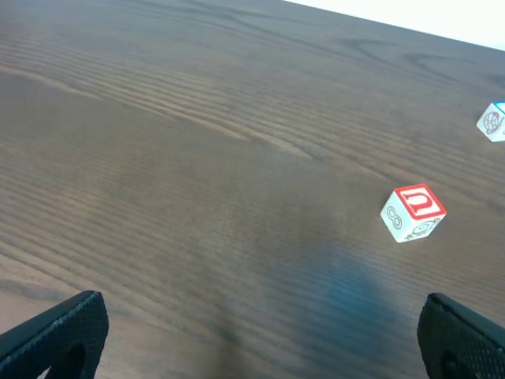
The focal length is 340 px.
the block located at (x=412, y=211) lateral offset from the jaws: right: 11.2 centimetres
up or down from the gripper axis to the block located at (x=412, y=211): down
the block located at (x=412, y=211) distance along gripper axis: 14.7 centimetres
